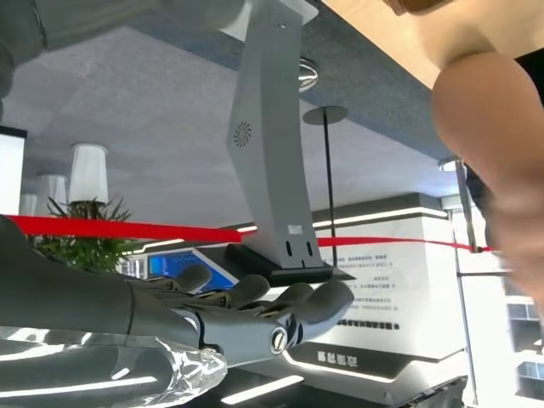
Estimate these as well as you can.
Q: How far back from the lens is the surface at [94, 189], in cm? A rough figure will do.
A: 298 centimeters.
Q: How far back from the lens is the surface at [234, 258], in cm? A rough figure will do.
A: 124 centimeters.
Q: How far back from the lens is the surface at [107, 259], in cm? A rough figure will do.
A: 287 centimeters.
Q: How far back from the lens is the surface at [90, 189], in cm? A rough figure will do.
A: 296 centimeters.
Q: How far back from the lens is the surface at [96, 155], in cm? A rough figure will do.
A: 303 centimeters.
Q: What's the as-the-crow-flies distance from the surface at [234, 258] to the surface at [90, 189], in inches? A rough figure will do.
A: 87 inches.
